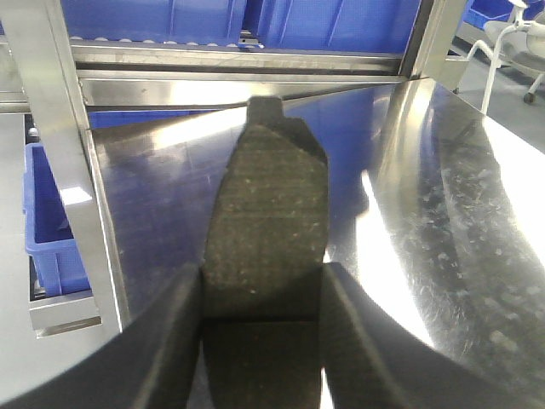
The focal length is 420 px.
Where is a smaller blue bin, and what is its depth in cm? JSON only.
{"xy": [49, 243], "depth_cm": 78.0}
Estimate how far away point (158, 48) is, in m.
0.603
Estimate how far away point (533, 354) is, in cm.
37.0
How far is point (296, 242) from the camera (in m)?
0.111
